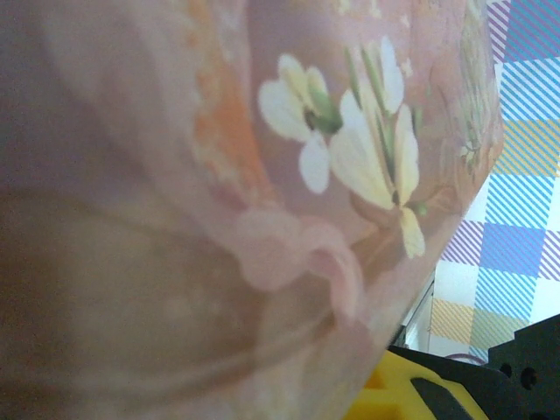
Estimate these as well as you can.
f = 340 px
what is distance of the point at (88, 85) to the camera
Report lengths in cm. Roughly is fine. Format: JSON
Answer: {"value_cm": 4}
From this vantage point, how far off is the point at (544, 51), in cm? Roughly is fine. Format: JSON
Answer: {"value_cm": 50}
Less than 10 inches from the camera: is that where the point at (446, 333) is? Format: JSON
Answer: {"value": false}
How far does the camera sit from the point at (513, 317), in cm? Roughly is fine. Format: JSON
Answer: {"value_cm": 63}
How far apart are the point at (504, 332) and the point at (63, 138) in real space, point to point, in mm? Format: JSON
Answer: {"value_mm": 793}
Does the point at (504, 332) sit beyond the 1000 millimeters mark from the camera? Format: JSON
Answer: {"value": false}
